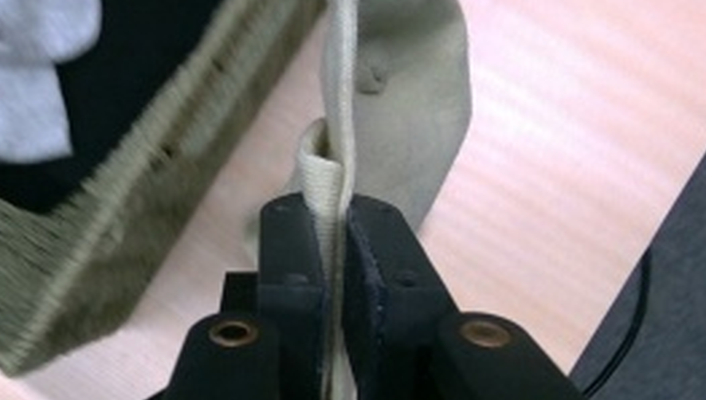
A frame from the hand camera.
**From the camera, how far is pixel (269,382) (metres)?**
roughly 0.062 metres

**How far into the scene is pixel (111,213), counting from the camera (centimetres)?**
roughly 17.2 centimetres

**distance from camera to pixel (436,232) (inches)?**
roughly 11.8 inches

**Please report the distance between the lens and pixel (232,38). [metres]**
roughly 0.187 metres

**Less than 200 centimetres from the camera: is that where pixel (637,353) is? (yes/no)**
yes

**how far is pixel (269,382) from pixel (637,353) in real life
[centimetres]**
roughly 108.4 centimetres

